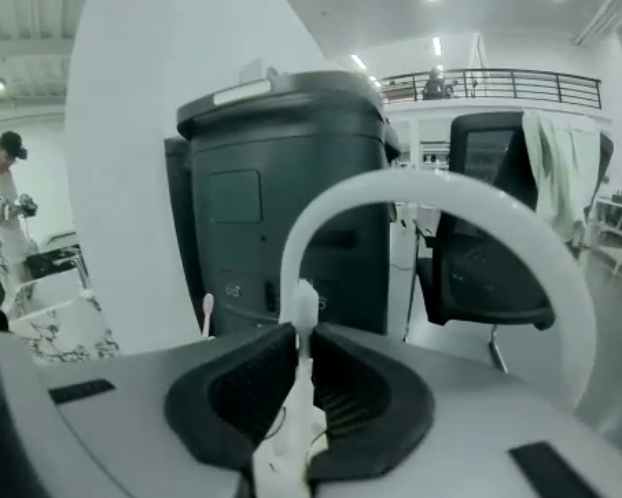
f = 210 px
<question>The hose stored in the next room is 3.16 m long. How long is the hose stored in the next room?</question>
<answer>The hose is 3.16 m long.</answer>
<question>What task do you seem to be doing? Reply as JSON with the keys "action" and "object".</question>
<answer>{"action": "holding", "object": "pale narrow item that looks like a toothbrush"}</answer>
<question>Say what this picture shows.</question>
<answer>It shows a gripper holding a pale, narrow object near a curved white tube, with a large dark bin and a black office chair in the background of a bright workspace.</answer>
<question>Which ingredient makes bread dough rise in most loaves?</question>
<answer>Yeast</answer>
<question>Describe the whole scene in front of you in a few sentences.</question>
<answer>My two dark gripper fingers are closed around a pale, narrow object, with a curved white tube arching up beside it. Behind that are a large dark bin, a pink-handled item and a black mesh office chair with a light cloth hung over it. The setting is a bright indoor space with a railed upper level, and a person in a dark cap stands at the left edge.</answer>
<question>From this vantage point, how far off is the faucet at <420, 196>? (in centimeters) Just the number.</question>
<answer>10.0</answer>
